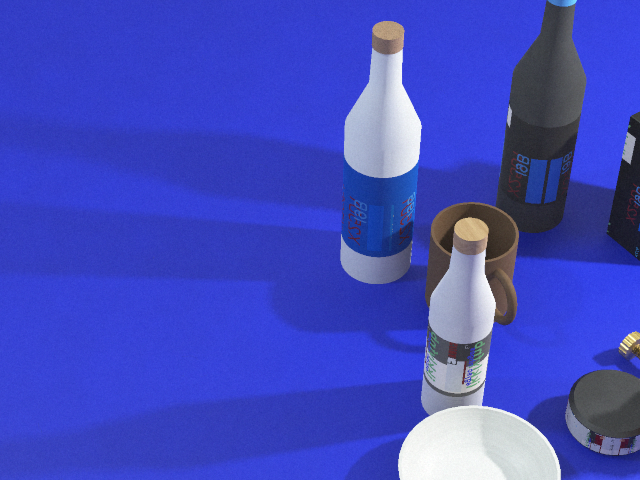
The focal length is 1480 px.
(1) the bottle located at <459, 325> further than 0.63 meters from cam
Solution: yes
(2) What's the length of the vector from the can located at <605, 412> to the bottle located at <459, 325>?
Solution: ~0.18 meters
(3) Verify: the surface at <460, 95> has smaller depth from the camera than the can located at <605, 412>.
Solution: no
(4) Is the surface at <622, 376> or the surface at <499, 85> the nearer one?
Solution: the surface at <622, 376>
